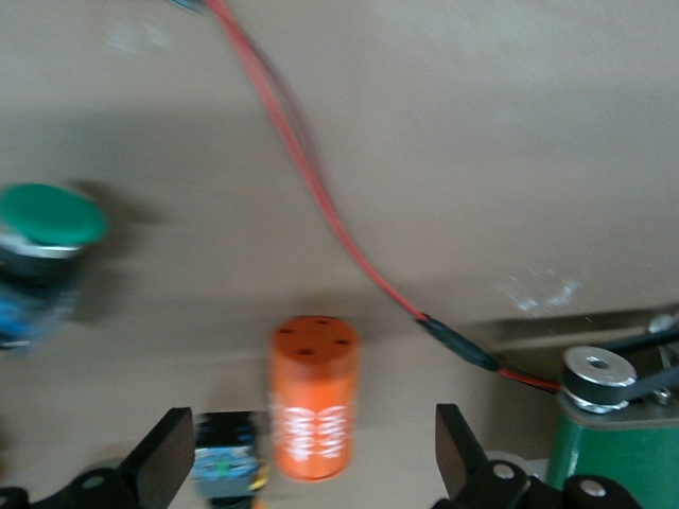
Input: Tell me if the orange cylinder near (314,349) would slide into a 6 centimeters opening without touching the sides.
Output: yes
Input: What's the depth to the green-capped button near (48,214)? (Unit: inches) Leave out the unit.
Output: 7.0
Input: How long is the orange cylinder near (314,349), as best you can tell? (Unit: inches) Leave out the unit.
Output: 3.5
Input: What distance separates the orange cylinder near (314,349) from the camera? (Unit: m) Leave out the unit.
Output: 0.208
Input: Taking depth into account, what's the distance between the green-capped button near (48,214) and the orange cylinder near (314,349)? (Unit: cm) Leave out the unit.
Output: 13.4
